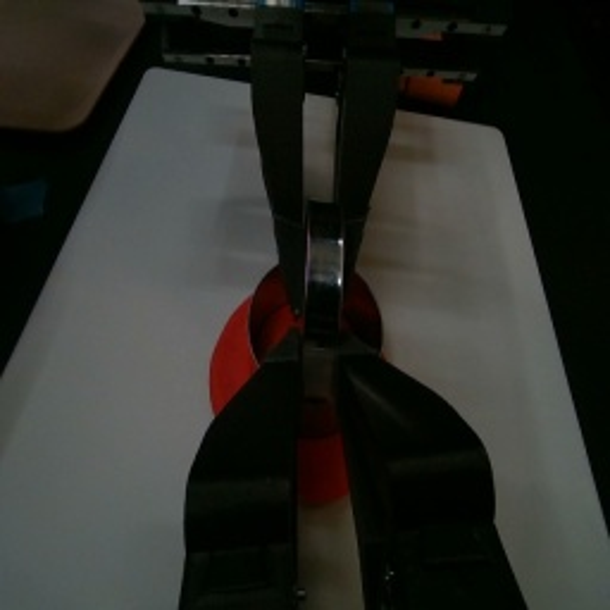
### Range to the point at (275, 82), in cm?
13.6

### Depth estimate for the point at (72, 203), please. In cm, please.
18.3

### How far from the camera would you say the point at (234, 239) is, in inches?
7.2

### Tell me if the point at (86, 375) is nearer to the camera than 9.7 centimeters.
Nope

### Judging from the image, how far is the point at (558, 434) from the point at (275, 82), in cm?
16.2

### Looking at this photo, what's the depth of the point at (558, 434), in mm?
161

